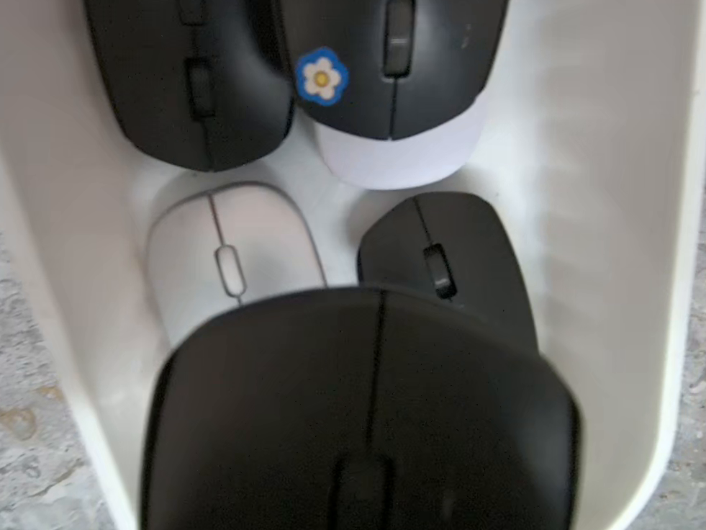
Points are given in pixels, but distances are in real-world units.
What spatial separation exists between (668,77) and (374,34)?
7.0 centimetres

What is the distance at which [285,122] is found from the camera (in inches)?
5.63

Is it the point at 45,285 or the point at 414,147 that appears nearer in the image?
the point at 45,285

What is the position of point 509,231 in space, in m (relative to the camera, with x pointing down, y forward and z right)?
(-0.012, 0.186, 0.059)

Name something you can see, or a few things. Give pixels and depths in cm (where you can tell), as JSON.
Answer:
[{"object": "shallow white plastic storage box", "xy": [631, 194]}, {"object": "rounded black plastic mouse", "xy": [361, 455]}, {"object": "flower sticker", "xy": [323, 78], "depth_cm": 11.1}, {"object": "flat silver mouse", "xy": [235, 246], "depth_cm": 15.2}, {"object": "black mouse marked Lecoo", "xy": [183, 7], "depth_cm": 11.9}, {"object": "small black mouse", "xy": [444, 253], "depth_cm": 16.7}]

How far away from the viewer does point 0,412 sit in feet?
0.592

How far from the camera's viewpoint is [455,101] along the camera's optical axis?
121 mm

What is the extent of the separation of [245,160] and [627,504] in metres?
0.155

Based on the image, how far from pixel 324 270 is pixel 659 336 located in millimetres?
99

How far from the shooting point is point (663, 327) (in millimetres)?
132

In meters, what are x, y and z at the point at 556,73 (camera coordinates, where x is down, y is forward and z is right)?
(-0.056, 0.153, 0.064)

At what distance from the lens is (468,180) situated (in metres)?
0.176

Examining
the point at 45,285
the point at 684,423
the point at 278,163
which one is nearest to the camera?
the point at 45,285

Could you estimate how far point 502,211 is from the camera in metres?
0.182

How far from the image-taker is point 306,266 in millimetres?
158

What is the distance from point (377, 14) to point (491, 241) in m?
0.088

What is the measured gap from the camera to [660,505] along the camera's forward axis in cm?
25.3

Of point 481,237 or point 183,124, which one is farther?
point 481,237
